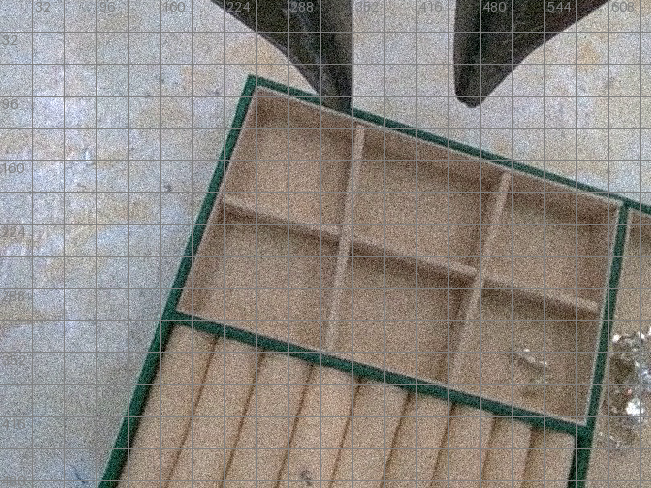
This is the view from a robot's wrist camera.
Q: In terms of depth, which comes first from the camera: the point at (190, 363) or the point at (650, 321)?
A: The point at (190, 363)
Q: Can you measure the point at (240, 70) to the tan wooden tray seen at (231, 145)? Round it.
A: About 0.05 m
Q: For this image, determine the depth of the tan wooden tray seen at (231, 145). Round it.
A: About 0.24 m
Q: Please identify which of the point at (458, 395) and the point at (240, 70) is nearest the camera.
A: The point at (458, 395)
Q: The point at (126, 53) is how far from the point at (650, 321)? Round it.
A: About 0.23 m
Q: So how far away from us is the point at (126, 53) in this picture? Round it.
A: About 0.27 m
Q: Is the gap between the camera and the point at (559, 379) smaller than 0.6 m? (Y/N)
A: Y
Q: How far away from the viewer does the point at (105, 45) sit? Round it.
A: About 0.27 m
